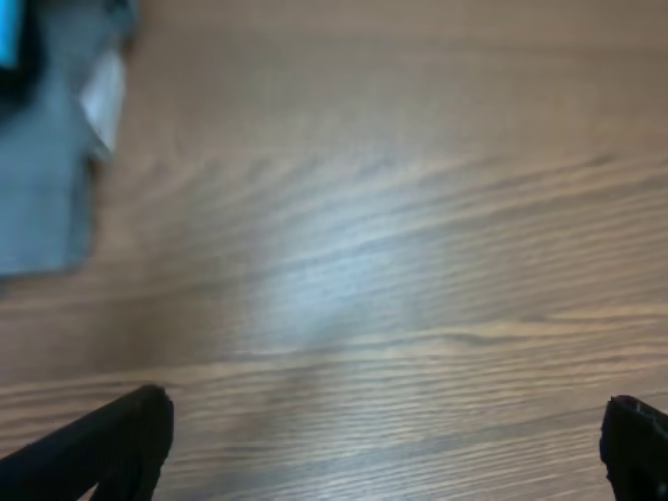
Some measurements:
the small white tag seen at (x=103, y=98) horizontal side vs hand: Left.
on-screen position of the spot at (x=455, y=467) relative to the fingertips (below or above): Below.
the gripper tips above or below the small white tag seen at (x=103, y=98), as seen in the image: Below.
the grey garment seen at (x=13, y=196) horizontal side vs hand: Left.
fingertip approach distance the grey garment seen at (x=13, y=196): 11.3 cm.
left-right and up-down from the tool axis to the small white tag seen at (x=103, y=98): Left: 15.1 cm, up: 4.1 cm.
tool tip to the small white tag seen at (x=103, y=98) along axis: 17.8 cm.
